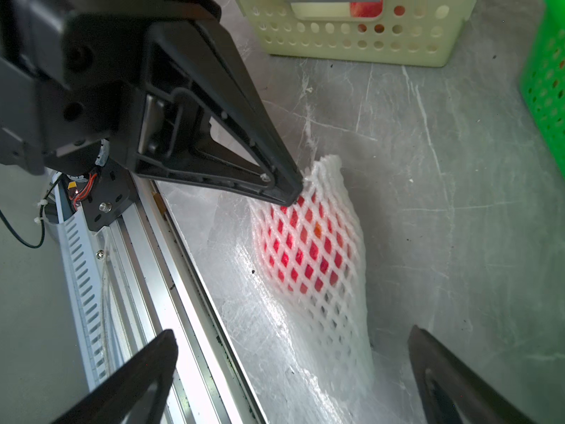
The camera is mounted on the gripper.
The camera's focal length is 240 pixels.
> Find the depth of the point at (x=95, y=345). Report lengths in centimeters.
25.9cm or so.
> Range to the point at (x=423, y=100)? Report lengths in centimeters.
About 20.4cm.
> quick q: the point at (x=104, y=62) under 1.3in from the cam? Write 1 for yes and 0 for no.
0
